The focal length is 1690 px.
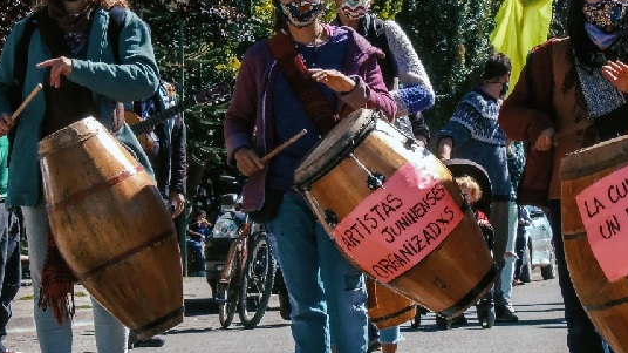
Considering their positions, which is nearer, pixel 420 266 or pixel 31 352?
pixel 420 266

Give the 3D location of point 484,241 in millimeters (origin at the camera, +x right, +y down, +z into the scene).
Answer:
(603, 228, 5984)

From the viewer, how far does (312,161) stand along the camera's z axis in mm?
5919

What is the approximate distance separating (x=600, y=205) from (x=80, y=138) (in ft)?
6.22

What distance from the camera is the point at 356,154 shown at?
231 inches

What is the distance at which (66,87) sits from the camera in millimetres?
6652

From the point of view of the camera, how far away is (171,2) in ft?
59.7

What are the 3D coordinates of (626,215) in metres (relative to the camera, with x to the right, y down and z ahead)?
(0.99, 0.12, 5.34)

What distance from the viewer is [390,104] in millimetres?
6543

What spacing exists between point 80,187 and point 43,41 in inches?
36.1

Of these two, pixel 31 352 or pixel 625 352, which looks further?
pixel 31 352

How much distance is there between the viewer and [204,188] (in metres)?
34.1

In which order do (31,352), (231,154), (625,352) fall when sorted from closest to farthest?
(625,352) < (231,154) < (31,352)

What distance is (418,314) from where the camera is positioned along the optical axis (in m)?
12.3

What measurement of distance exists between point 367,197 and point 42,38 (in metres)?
1.66

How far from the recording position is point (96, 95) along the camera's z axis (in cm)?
669

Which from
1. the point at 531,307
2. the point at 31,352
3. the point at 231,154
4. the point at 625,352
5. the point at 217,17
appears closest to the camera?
the point at 625,352

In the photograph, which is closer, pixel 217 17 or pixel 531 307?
pixel 531 307

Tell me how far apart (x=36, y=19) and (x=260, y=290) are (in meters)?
6.32

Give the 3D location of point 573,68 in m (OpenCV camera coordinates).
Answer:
(0.94, -0.39, 6.15)

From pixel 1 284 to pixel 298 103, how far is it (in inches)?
154

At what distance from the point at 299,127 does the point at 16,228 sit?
4.12 meters

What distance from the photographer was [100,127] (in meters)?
6.20
